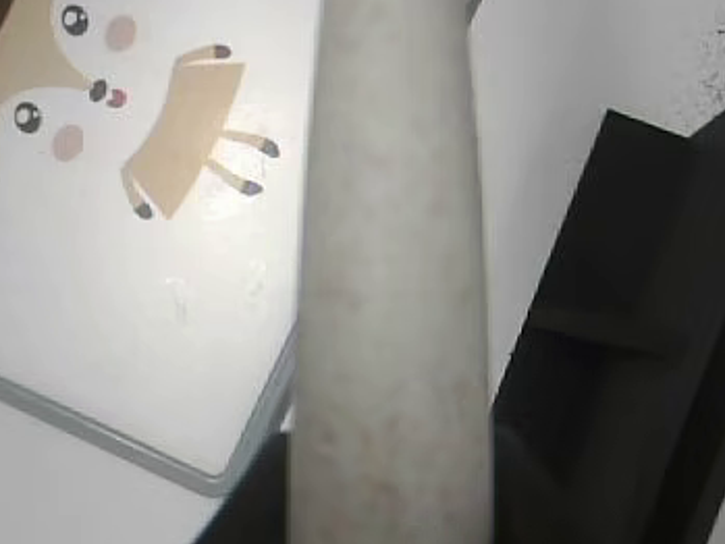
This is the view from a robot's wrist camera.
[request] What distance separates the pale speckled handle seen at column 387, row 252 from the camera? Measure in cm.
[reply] I'd estimate 9 cm.
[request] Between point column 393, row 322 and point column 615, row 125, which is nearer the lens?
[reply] Looks like point column 393, row 322.
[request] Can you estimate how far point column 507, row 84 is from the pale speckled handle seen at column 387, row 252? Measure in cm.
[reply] Roughly 29 cm in a straight line.
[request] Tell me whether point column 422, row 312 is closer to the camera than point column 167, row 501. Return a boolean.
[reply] True
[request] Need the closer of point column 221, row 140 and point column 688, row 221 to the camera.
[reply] Point column 688, row 221 is in front.
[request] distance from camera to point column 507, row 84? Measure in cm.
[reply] 37 cm.
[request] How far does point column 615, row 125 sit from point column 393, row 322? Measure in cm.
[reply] It's about 29 cm.
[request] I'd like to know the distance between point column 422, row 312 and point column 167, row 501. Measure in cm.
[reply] Looks like 30 cm.
